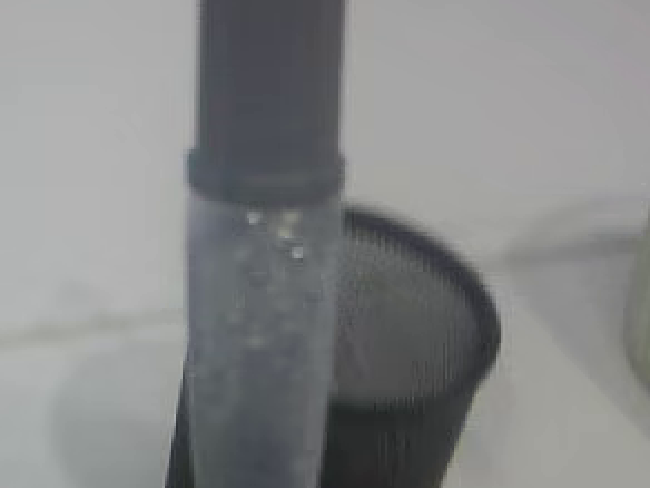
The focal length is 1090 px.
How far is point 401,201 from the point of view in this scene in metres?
0.525

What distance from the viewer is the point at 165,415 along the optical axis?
38.4cm

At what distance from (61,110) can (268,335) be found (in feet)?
1.489

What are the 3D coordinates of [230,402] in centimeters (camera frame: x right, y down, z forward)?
(-0.9, 1.5, 10.1)

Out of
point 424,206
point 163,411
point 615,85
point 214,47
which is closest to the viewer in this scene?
point 214,47

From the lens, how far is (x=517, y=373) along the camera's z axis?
17.43 inches

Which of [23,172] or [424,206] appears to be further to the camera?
[424,206]

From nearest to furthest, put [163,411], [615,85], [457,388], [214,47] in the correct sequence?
[214,47], [457,388], [163,411], [615,85]

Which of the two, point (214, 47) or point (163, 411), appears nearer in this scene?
point (214, 47)

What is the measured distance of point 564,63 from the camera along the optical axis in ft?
2.207

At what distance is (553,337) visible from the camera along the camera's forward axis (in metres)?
0.466

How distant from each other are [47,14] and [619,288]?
33.4 cm

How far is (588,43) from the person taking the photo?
70.1 cm

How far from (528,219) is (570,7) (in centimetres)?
25.7

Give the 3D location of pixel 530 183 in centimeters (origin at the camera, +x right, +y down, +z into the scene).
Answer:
(10.2, -2.9, 55.9)

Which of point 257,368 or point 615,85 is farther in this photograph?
point 615,85

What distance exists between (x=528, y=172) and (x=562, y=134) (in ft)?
0.162

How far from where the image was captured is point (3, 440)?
36.0cm

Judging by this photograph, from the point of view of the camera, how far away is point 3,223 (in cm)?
45.2

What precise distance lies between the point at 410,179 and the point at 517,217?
0.177 ft

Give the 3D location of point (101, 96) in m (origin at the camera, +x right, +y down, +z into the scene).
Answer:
(-0.112, -0.074, 0.546)

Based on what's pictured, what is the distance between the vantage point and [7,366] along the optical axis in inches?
15.23

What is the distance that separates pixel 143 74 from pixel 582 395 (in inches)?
10.92
